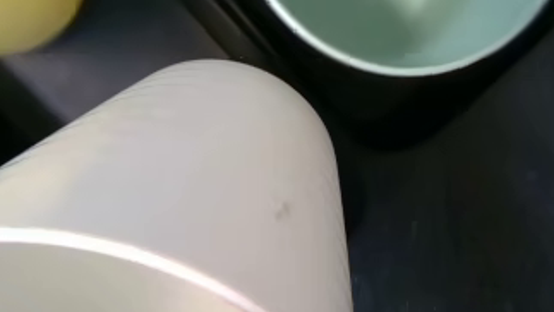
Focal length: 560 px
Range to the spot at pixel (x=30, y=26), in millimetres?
168mm
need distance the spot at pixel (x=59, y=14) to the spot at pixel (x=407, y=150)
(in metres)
0.127m
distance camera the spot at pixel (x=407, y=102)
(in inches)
8.2in
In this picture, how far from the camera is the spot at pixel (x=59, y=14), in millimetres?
184mm
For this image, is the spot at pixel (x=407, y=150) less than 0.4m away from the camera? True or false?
true
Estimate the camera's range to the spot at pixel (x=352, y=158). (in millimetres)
211mm
